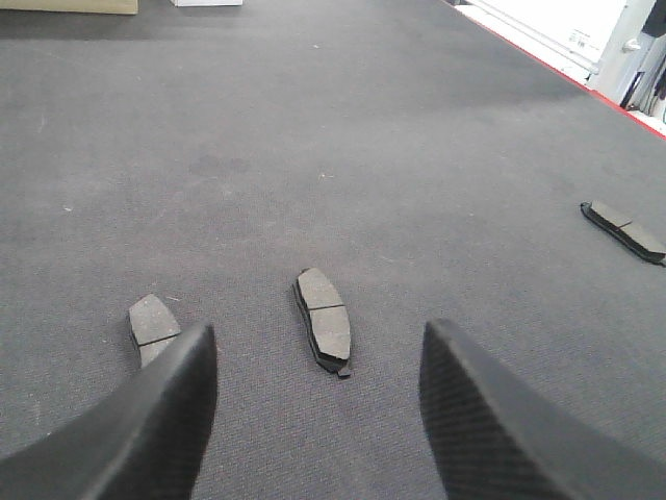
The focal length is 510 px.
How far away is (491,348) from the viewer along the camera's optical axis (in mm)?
448

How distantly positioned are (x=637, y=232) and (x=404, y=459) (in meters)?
0.416

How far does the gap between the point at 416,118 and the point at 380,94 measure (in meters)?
0.083

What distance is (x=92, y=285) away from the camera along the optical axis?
17.11 inches

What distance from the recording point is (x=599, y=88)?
97.6 centimetres

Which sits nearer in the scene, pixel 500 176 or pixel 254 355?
pixel 254 355

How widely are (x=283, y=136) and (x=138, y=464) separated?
616 mm

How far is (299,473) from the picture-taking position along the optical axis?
34.3cm

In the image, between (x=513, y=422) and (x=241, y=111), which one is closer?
(x=513, y=422)

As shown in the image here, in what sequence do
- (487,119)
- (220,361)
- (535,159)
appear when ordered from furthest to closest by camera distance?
(487,119), (535,159), (220,361)

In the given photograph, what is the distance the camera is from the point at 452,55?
100.9 centimetres

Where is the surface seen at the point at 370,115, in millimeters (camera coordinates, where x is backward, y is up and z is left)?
(-756, 165, -76)

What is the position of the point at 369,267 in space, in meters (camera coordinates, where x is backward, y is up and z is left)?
(-0.503, -0.039, -0.050)

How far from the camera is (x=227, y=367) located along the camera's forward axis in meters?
0.395

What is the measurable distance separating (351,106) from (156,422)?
72.1 cm

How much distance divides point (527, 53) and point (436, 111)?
1.371 ft

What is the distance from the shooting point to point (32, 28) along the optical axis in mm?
815

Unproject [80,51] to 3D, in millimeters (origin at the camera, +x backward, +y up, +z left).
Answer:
(-776, 263, 357)

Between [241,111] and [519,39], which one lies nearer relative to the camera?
[241,111]

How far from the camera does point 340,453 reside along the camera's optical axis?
14.08 inches

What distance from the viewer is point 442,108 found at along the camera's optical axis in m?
0.810

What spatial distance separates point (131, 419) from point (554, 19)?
120.0cm

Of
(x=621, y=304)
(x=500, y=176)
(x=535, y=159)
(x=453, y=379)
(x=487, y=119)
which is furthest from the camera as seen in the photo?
(x=487, y=119)
